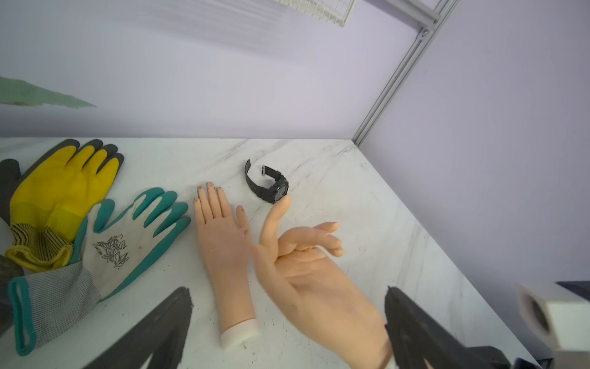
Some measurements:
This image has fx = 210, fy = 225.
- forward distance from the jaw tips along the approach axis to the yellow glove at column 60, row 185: 21.1 centimeters
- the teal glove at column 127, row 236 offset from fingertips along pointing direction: 17.1 centimeters
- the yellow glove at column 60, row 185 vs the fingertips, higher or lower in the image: higher
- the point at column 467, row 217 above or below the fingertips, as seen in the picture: above
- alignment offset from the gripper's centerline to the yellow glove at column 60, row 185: 34.3 centimeters to the left and 5.6 centimeters down
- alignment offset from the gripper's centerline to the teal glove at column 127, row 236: 23.4 centimeters to the left and 11.3 centimeters down
